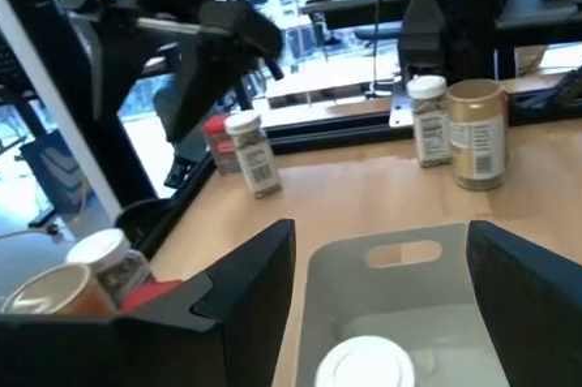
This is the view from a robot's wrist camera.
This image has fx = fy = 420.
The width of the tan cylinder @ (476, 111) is 5.7 cm.
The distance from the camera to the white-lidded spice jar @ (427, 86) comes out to 48.8 cm.
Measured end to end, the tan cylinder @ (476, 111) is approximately 12.0 cm.
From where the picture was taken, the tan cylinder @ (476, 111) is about 42.4 cm away.
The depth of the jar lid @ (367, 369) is 19.2 cm.
